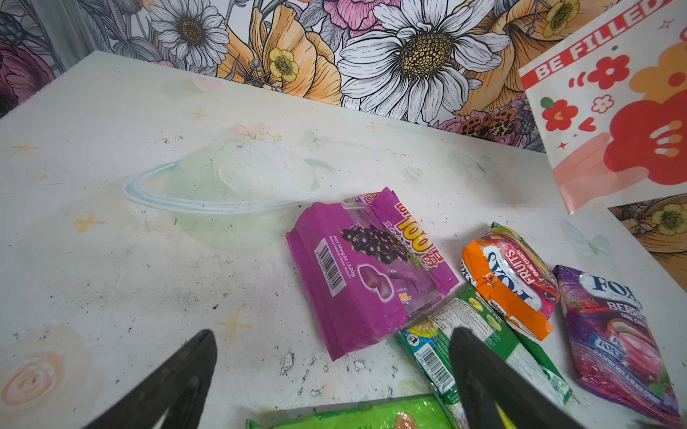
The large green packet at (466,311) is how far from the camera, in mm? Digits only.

278

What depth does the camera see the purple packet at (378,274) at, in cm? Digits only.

22.7

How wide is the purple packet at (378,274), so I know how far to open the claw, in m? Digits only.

0.147

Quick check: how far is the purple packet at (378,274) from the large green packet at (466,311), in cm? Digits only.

13.4

